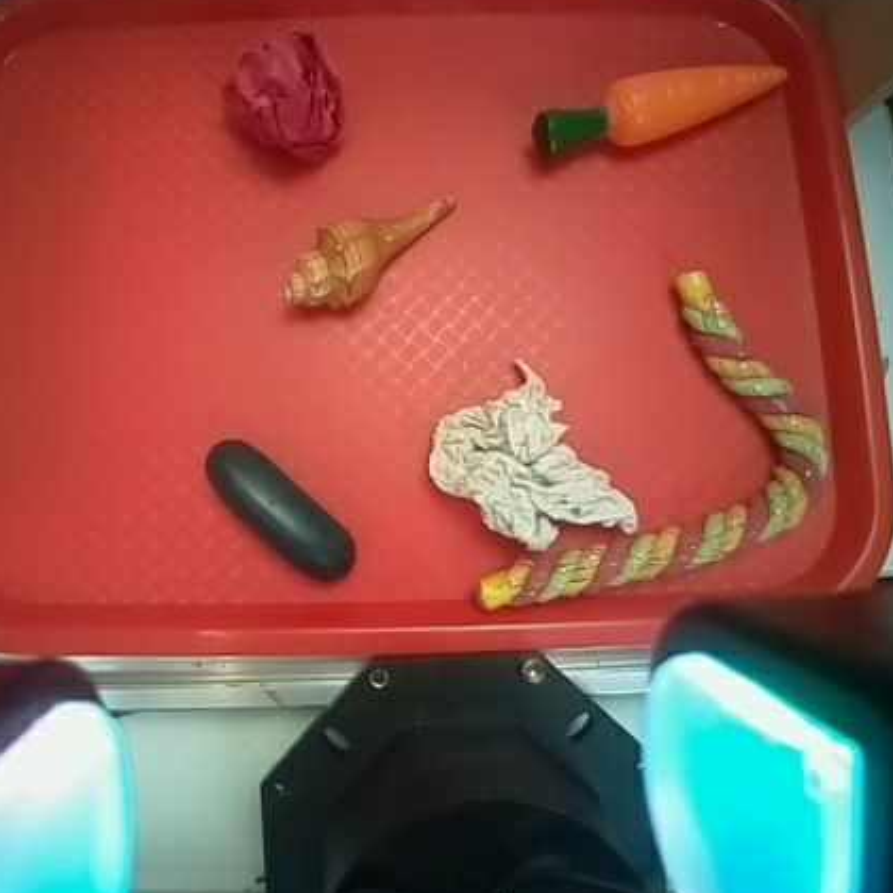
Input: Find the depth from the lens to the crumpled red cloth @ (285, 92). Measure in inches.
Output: 10.7 in from the camera.
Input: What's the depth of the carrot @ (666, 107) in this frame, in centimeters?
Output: I'd estimate 29.3 cm.
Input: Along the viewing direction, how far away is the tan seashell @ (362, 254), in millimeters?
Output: It's 277 mm away.
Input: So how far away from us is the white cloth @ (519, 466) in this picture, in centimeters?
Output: 26.4 cm or so.
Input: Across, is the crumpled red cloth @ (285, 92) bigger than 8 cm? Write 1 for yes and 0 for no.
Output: 0
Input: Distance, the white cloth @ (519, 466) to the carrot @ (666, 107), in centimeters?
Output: Approximately 16.9 cm.
